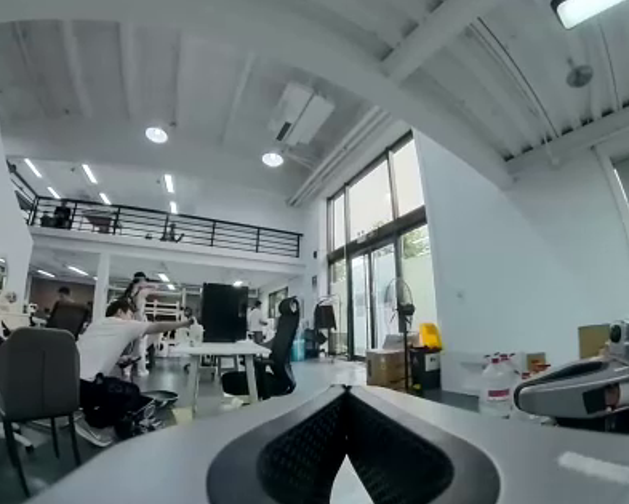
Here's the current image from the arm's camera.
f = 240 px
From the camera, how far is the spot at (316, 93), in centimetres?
That's 420.8 cm.
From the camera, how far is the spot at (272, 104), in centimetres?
That's 481.5 cm.
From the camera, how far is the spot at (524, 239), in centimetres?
That's 197.5 cm.
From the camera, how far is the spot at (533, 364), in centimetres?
That's 155.9 cm.
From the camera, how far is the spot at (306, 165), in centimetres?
That's 618.6 cm.
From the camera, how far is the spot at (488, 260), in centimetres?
That's 232.6 cm.
